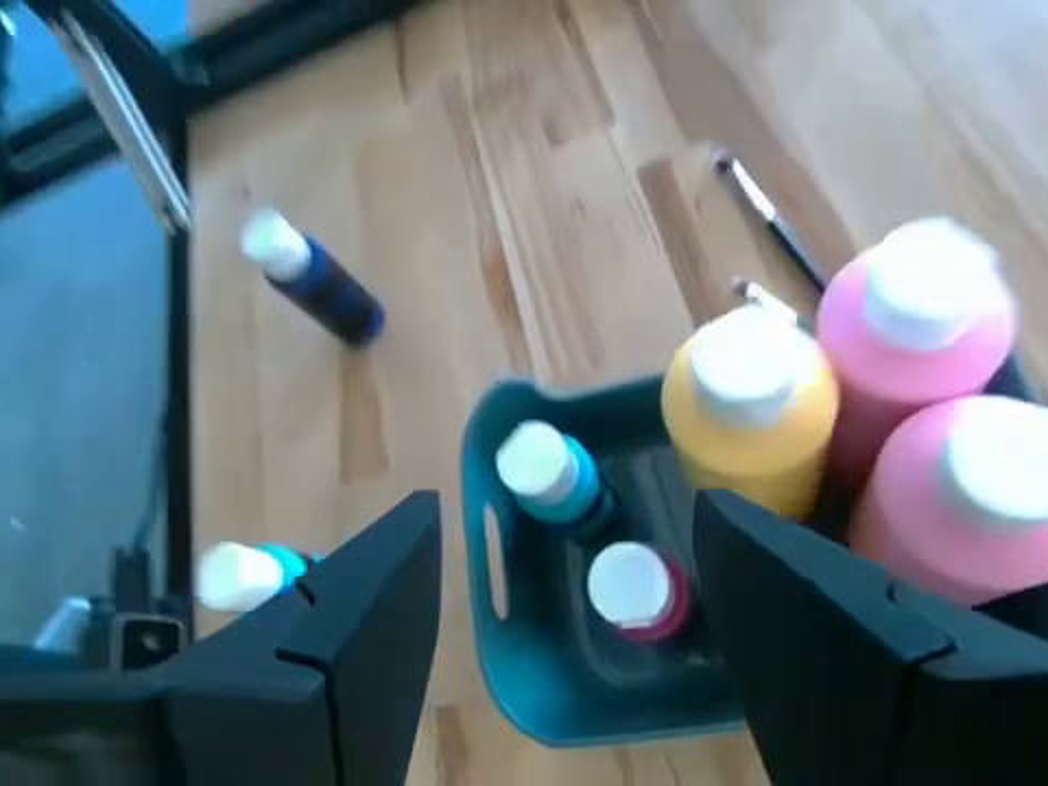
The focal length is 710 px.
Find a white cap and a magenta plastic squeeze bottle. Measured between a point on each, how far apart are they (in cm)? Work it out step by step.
White cap: pixel (933, 265), depth ≈ 17.4 cm
Magenta plastic squeeze bottle: pixel (915, 317), depth ≈ 17.4 cm
Offset across the image ≈ 1.4 cm
Depth offset = 17.4 - 17.4 = 0.0 cm
Total distance = sqrt(offset across the image^2 + depth offset^2) = sqrt(1.4^2 + 0.0^2) = 1.4 cm
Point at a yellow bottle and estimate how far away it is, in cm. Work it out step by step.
Location: (749, 391)
Opposite edges: (667, 377), (831, 430)
Apparent span = sqrt((831 - 667)^2 + (430 - 377)^2) = 172 px
Real span ≈ 4.7 cm
Depth = focal length * real span / apparent span = 710 * 4.7 / 172 = 19.4 cm
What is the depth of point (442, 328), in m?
0.42
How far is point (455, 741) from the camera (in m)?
0.33
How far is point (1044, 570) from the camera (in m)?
0.17
